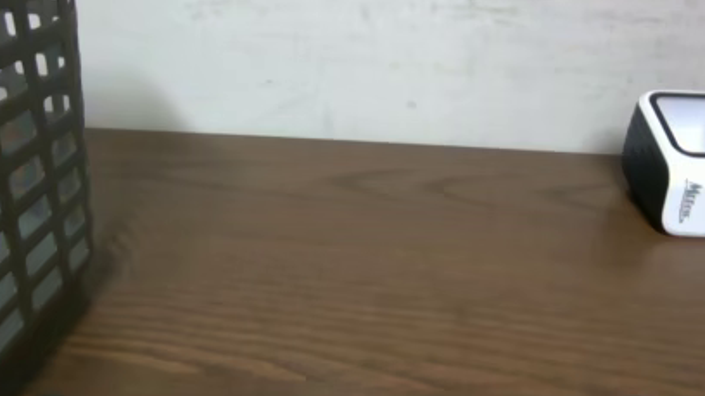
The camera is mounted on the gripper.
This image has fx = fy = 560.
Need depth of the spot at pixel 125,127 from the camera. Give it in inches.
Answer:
Roughly 24.9 in from the viewpoint.
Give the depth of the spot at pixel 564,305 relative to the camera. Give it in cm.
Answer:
That's 38.8 cm.
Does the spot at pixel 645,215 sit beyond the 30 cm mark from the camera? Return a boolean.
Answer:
True
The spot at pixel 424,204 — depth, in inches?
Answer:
I'd estimate 19.9 in.
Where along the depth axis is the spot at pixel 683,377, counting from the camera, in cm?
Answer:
I'd estimate 33.1 cm.
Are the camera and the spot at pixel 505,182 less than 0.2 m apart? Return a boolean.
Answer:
False
